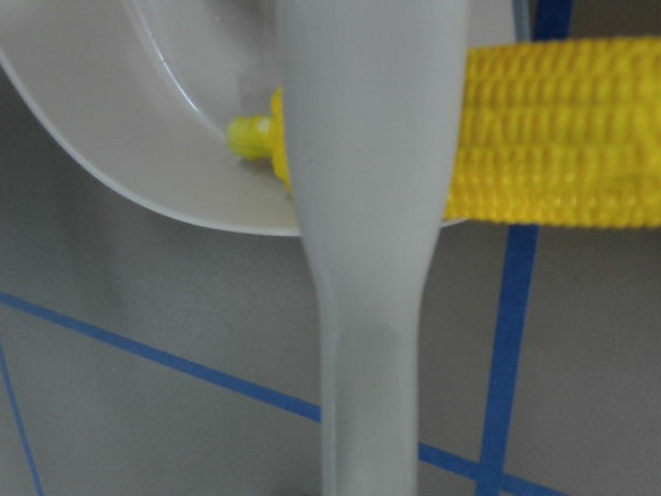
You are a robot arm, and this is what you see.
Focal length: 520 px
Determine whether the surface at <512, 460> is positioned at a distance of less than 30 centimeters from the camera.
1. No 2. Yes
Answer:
2
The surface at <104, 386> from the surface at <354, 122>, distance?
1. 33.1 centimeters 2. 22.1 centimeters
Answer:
1
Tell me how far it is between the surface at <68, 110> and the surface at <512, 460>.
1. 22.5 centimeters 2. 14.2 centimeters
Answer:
1
